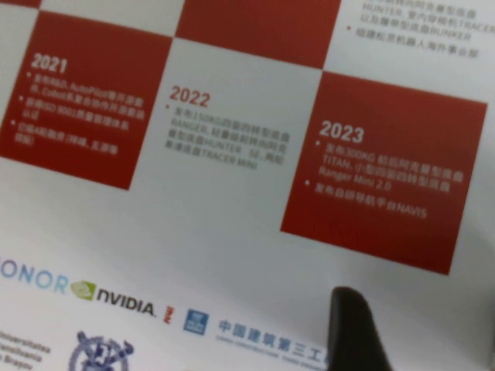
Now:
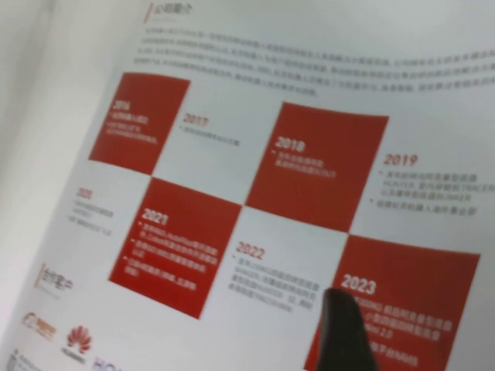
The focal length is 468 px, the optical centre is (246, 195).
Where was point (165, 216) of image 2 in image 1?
[64, 62]
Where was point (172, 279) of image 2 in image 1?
[84, 143]
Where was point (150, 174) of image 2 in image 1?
[37, 7]
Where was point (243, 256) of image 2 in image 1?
[180, 104]
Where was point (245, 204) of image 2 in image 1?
[176, 36]
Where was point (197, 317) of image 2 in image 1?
[126, 188]
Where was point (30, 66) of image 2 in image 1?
out of view
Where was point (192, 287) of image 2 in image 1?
[114, 150]
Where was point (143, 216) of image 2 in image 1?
[33, 64]
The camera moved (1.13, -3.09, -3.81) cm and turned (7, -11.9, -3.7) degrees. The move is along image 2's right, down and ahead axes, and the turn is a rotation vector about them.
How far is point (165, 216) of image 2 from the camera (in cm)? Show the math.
Match in image 1: (64, 62)
Lens distortion: small
Corrected for the turn = (64, 62) rotated by (-7, 11.9, 3.7) degrees = (179, 120)
Disparity in y = 120 - 216 = -96 px
Pixels from centre = 120 - 195 = -75 px
Depth = (focal length * move down - pixels from centre * move ahead) / disparity = (468 * (-3.09) - (-75) * (-3.81)) / (-96) = (-1446.12 - 285.75) / (-96) = -1731.87 / (-96) = 18.0 cm
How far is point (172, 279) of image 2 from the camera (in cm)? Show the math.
Match in image 1: (84, 143)
Lens distortion: small
Corrected for the turn = (84, 143) rotated by (-7, 11.9, 3.7) degrees = (189, 195)
Disparity in y = 195 - 279 = -84 px
Pixels from centre = 195 - 195 = 0 px
Depth = (focal length * move down - pixels from centre * move ahead) / disparity = (468 * (-3.09) - 0 * (-3.81)) / (-84) = (-1446.12 - 0) / (-84) = -1446.12 / (-84) = 17.2 cm
